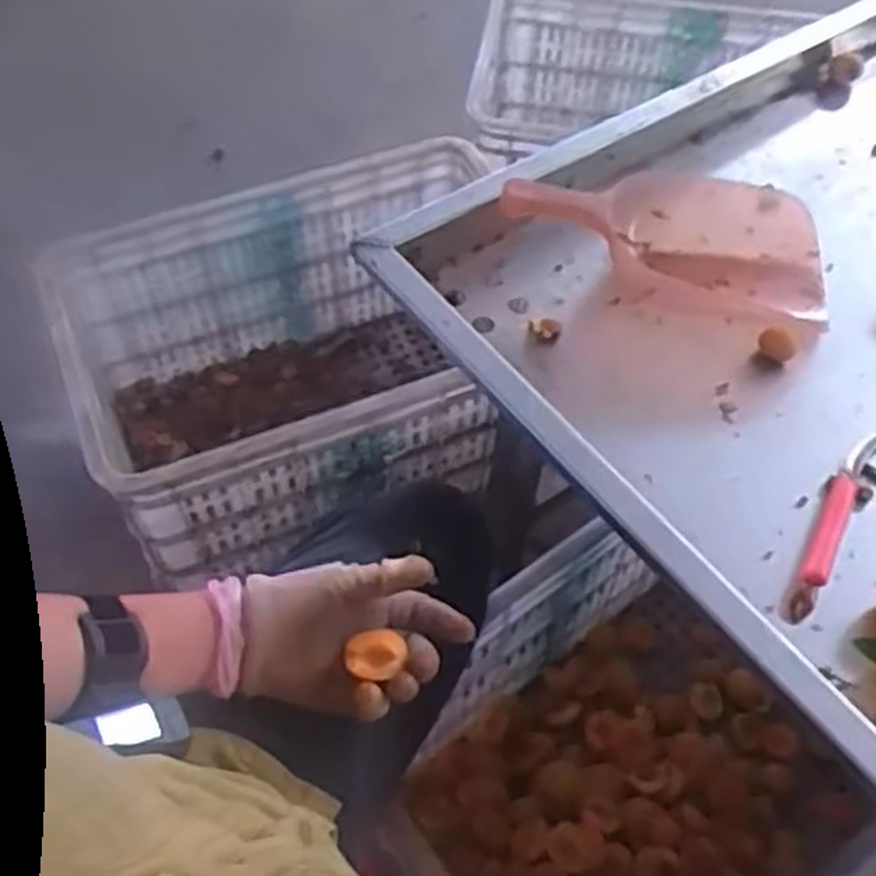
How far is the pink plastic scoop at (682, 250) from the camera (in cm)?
84.9
